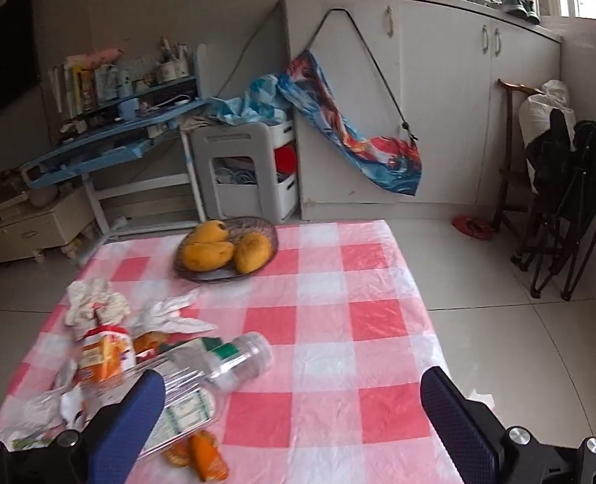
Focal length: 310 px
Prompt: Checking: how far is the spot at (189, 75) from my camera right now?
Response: 1146mm.

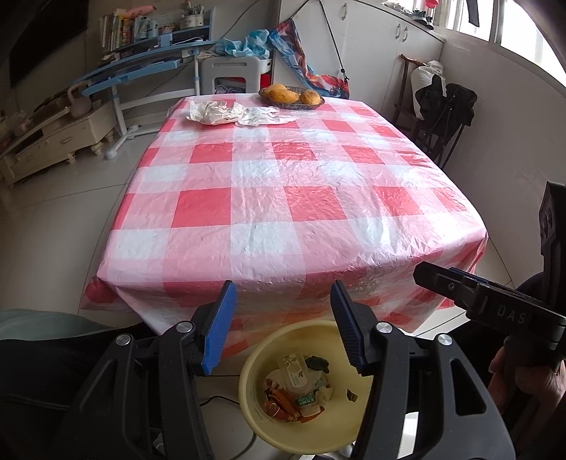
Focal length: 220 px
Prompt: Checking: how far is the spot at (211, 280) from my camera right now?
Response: 156mm.

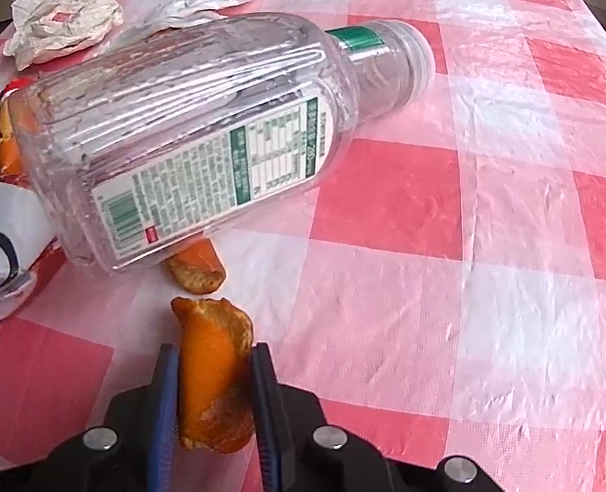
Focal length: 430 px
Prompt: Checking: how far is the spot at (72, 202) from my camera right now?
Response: 90mm.

